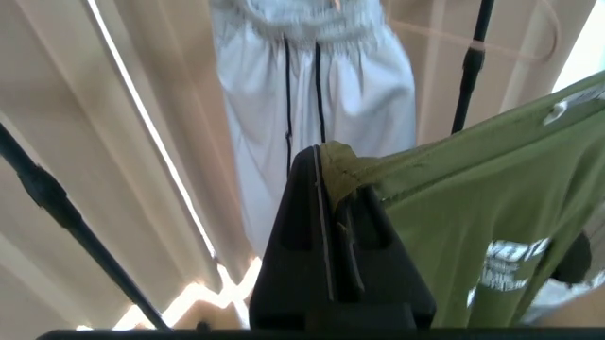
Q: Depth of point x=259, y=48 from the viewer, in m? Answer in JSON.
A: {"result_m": 0.432}
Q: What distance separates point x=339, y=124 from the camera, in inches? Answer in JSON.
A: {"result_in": 16.1}
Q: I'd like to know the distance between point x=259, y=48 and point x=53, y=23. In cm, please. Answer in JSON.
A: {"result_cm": 43.1}
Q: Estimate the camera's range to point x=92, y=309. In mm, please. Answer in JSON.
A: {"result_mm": 987}
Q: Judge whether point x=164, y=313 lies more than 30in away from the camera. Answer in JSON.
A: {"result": true}
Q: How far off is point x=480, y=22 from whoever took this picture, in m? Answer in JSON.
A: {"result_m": 0.560}
